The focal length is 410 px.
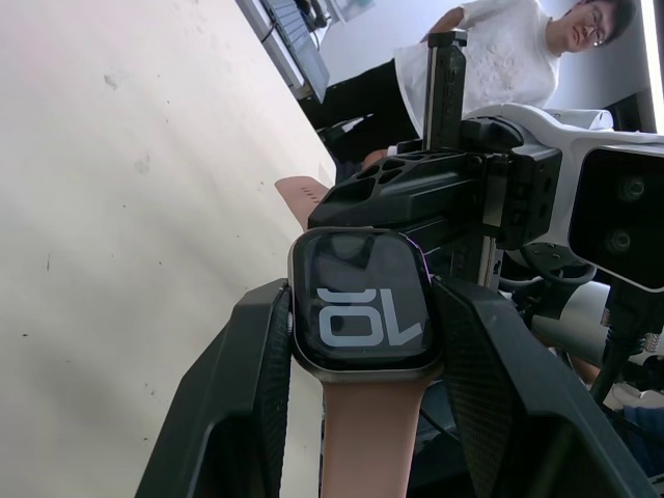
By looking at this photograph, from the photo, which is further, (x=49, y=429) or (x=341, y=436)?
(x=49, y=429)

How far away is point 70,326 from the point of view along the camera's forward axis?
0.510 ft

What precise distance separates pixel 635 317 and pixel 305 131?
0.486 metres

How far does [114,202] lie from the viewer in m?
0.204

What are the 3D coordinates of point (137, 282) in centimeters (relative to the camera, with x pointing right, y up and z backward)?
(-9.3, -1.6, -19.5)

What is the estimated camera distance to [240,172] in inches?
13.56

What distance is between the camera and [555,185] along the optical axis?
14.5 centimetres

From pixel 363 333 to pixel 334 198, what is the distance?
0.151 ft

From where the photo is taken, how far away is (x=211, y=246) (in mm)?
261

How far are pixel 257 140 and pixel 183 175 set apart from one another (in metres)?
0.159

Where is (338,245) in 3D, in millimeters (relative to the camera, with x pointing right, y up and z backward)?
(2, 1, -107)

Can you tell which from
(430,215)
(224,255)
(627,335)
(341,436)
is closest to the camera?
(341,436)

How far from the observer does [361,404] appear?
3.66 inches

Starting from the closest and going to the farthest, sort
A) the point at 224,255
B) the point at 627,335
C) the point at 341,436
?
the point at 341,436
the point at 627,335
the point at 224,255

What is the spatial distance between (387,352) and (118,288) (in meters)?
0.144

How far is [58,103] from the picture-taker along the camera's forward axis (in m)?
0.198

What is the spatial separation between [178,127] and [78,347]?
185 millimetres

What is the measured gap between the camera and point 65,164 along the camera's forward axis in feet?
0.616

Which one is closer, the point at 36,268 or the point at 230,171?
the point at 36,268

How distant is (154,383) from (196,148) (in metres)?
0.181

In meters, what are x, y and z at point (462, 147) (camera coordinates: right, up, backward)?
(0.050, 0.039, -0.155)

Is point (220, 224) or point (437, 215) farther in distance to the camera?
point (220, 224)

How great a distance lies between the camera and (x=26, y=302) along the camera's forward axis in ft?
0.476
